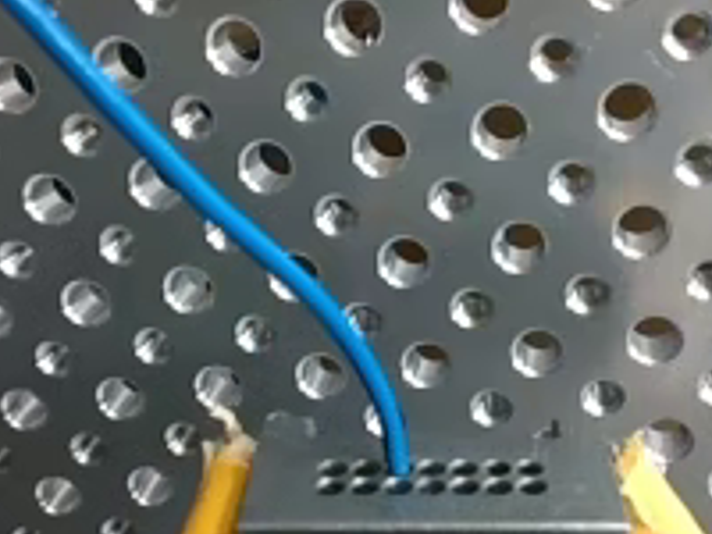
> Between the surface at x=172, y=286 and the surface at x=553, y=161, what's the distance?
~7.2 cm.
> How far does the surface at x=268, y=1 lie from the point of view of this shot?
~17.2 cm.
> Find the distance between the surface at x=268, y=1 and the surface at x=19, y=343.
~8.2 cm.
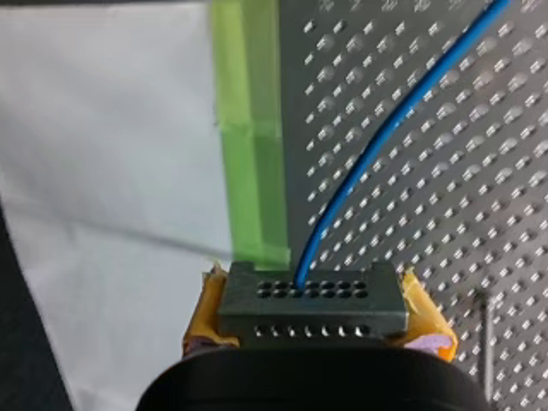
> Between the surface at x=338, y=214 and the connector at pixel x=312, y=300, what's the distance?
~26.8 cm.
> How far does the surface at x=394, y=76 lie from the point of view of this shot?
~32.8 cm.
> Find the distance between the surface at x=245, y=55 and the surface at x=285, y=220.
~12.5 cm.
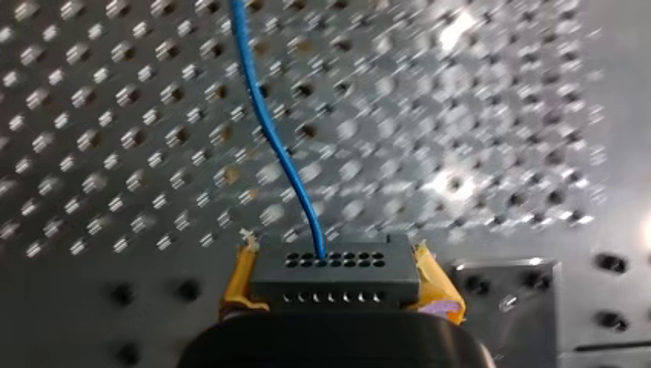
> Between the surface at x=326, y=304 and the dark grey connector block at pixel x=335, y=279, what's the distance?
~0.7 cm.
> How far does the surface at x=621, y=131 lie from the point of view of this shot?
~23.0 cm.
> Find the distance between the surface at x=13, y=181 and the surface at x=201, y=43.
~10.8 cm.
